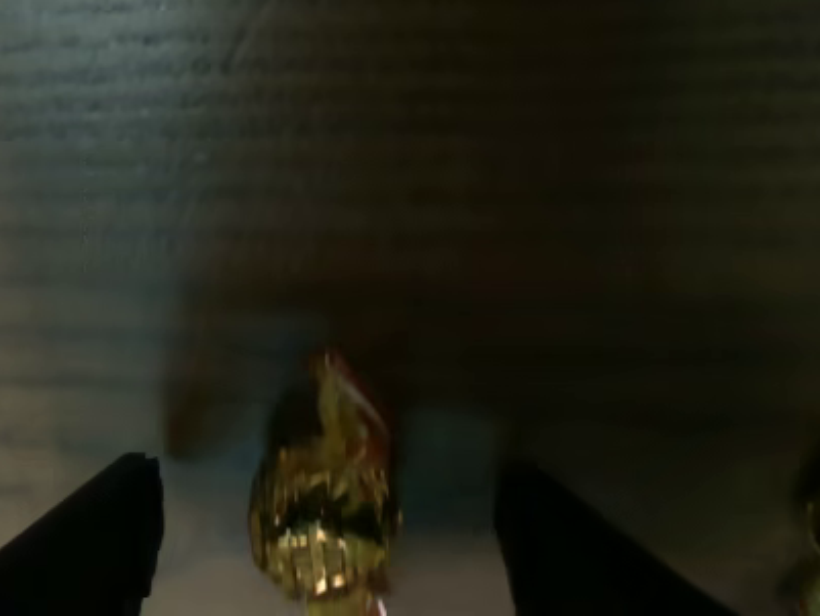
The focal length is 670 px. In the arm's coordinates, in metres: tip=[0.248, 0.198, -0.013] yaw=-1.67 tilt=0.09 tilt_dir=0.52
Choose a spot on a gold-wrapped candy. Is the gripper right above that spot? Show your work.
Gold-wrapped candy: pixel (326, 514)
Going straight down, the gripper lands at: (340, 459)
Error right in the picture ~ 0.000 m
Error up in the picture ~ 0.004 m
Picture right, in the arm's axes = (cos(yaw), sin(yaw)) = (cos(-1.67), sin(-1.67)) = (-0.099, -0.995)
Picture up, in the arm's axes = (-sin(yaw), cos(yaw)) = (0.995, -0.099)
Move = error right * picture right + error up * picture up = 0.000 * (-0.099, -0.995) + 0.004 * (0.995, -0.099) = (0.004, 0.000) m
Target = tip + move = (0.248, 0.198) + (0.004, 0.000) = (0.252, 0.198) m
Length of the move = sqrt(0.004**2 + 0.000**2) = 0.004 m
Lined up (within 0.02 m)? 0.004 < 0.02, so yes
